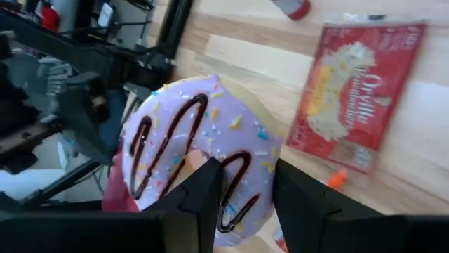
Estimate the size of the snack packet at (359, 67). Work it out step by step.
Actual size ~ 17.2 cm
Edge pixels: (326, 159), (379, 15)
Apparent size = sqrt((379 - 326)**2 + (159 - 15)**2) = 153 px
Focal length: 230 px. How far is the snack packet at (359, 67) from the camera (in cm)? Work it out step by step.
Depth = focal length * actual size / apparent size = 230 * 17.2 / 153 = 25.9 cm
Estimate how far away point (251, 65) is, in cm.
38.2
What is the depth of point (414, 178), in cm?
22.3
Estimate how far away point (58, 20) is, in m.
0.868
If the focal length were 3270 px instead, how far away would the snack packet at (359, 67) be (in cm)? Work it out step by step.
Depth = focal length * actual size / apparent size = 3270 * 17.2 / 153 = 367.6 cm
